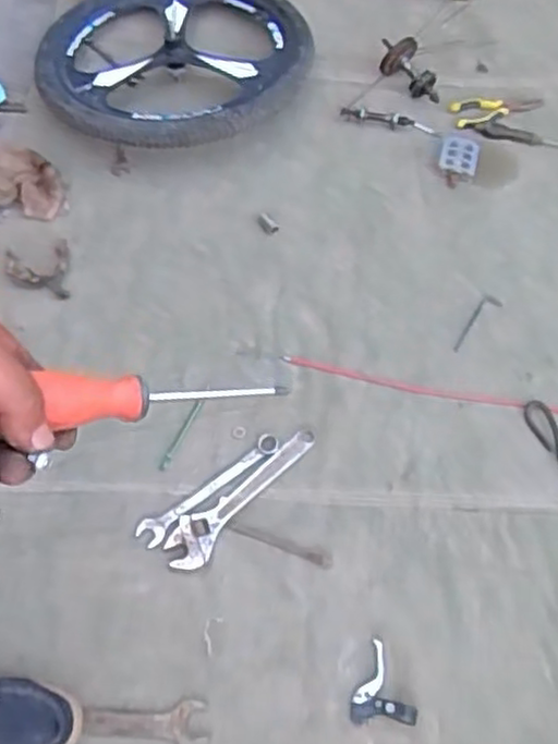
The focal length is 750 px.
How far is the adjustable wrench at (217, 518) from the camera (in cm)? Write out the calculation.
Edge pixels: (300, 430), (175, 570)
Actual size parallel to the image plane ≈ 28.0 cm
Size in the image = √((300 - 175)² + (570 - 430)²) = 188 px
Depth = focal length · actual size / size in the image = 750 · 28.0 / 188 = 111.7 cm
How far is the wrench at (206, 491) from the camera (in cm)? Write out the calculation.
Edge pixels: (136, 538), (266, 434)
Actual size parallel to the image plane ≈ 25.1 cm
Size in the image = √((266 - 136)² + (538 - 434)²) = 166 px
Depth = focal length · actual size / size in the image = 750 · 25.1 / 166 = 113.4 cm
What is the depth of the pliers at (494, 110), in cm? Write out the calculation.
Edge pixels: (455, 124), (543, 102)
Actual size parallel to the image plane ≈ 17.8 cm
Size in the image = √((543 - 455)² + (124 - 102)²) = 91 px
Depth = focal length · actual size / size in the image = 750 · 17.8 / 91 = 146.7 cm
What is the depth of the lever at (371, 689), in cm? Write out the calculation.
Edge pixels: (374, 637), (373, 717)
Actual size parallel to the image plane ≈ 10.6 cm
Size in the image = √((374 - 373)² + (717 - 637)²) = 80 px
Depth = focal length · actual size / size in the image = 750 · 10.6 / 80 = 99.4 cm
